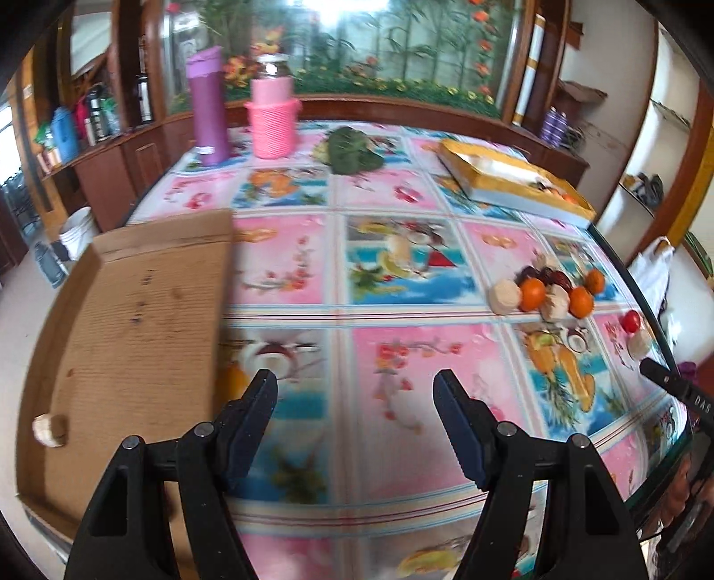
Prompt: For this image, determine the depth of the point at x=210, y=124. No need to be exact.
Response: 34 centimeters

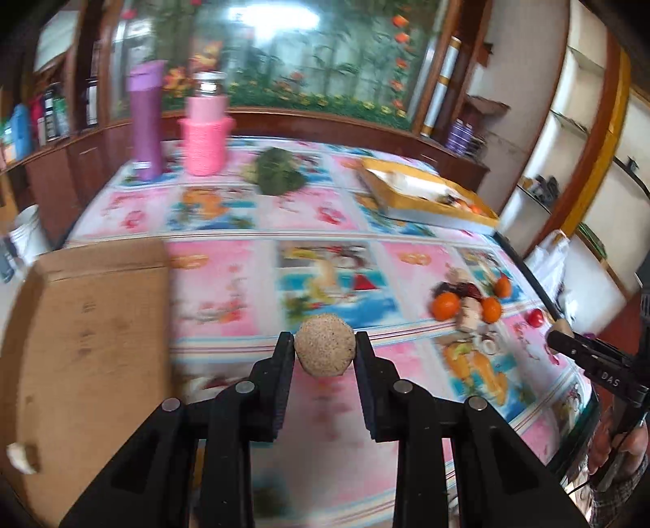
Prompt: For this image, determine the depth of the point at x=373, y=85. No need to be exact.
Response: 110 centimeters

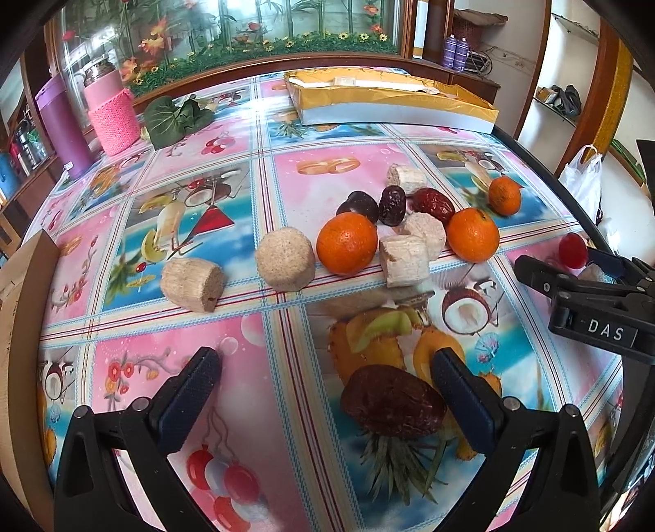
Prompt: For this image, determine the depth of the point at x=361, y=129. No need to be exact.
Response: 25 centimeters

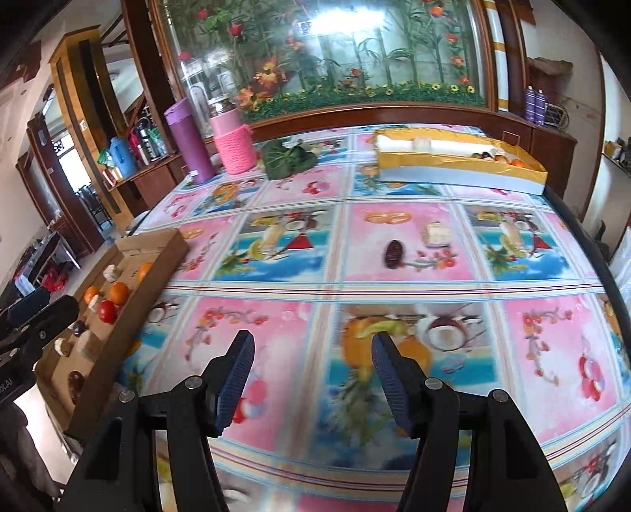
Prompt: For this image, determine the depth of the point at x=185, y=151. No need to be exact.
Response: 47 centimeters

